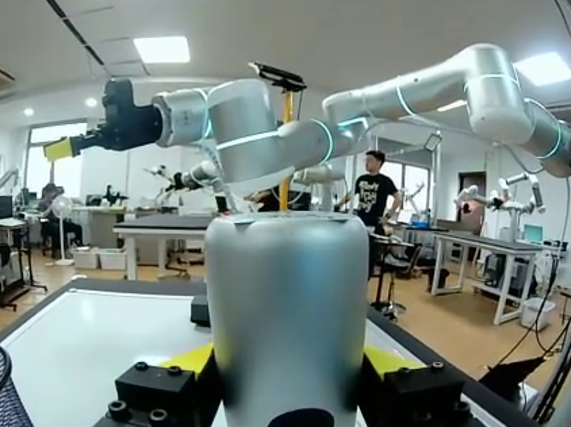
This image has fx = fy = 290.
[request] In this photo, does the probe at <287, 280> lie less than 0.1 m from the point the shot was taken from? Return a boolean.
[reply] True
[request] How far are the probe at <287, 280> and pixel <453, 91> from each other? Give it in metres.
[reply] 0.59 m.
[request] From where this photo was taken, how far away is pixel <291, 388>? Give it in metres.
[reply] 0.07 m.
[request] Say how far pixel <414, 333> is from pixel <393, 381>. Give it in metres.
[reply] 2.36 m.
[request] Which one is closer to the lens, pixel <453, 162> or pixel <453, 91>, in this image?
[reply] Pixel <453, 91>.
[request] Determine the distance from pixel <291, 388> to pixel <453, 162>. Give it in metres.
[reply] 6.62 m.
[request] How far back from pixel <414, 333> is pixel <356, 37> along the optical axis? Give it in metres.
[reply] 0.40 m.
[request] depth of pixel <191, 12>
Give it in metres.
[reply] 2.02 m.
